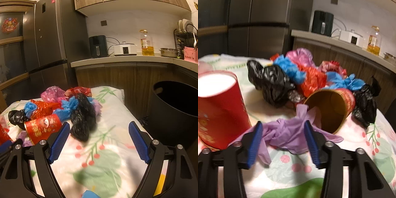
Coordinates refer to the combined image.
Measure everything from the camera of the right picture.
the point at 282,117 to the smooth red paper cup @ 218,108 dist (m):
0.116
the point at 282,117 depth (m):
0.181
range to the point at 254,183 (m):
0.086
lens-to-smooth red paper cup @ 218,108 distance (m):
0.075
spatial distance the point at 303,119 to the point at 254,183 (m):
0.096
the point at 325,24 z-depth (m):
0.914
